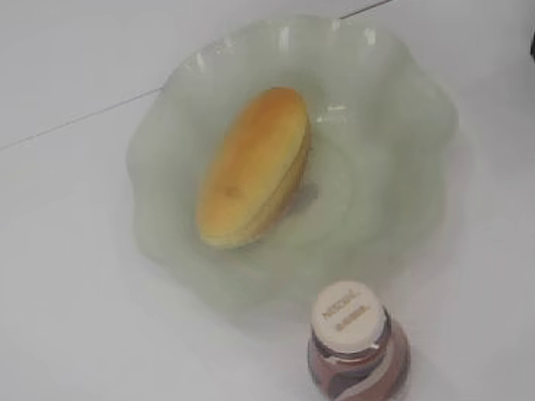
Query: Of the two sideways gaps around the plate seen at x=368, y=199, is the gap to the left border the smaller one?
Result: No
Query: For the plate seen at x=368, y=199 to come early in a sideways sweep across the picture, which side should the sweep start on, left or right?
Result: Right
